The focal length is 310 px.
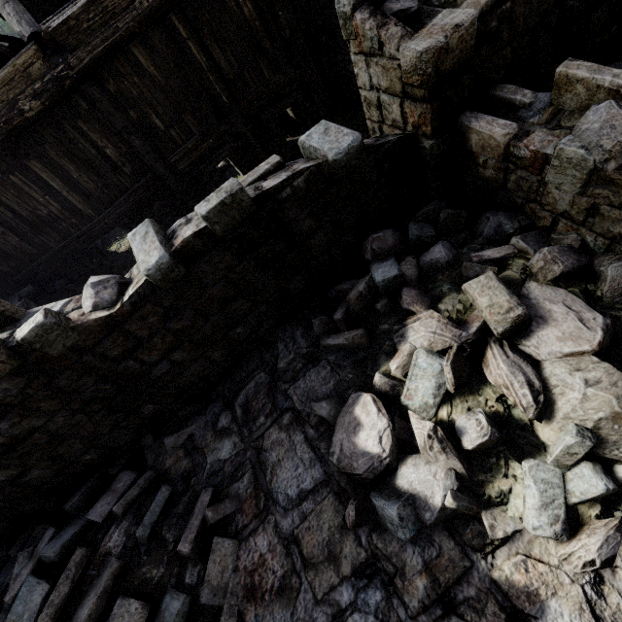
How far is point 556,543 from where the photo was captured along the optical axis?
107 inches

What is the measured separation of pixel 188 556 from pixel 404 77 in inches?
237

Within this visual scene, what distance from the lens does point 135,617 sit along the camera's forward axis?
332 cm

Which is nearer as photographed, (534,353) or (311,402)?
(534,353)

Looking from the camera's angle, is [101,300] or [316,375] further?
[316,375]

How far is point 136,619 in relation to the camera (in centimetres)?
331

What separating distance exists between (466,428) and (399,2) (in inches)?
181

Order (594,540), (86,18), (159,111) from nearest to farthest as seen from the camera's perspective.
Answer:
1. (594,540)
2. (86,18)
3. (159,111)

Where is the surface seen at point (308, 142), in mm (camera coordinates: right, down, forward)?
(-30, -2109, 3891)

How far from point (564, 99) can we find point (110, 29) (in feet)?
26.9

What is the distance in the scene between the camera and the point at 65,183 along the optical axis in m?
7.38

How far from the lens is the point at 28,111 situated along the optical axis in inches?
251

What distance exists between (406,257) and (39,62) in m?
8.10

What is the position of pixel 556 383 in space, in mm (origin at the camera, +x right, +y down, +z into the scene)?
(2198, 648, 2785)

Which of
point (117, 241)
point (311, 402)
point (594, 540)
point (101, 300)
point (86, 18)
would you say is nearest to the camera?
point (594, 540)

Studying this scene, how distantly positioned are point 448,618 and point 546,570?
957 millimetres

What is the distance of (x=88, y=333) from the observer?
3.43m

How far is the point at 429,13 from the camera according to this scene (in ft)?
11.7

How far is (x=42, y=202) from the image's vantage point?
736 cm

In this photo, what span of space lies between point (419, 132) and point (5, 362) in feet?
17.3

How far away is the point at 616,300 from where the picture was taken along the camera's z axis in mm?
3105

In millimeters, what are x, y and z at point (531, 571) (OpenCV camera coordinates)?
(1916, 2271, 2707)

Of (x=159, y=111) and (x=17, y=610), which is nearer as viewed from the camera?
(x=17, y=610)
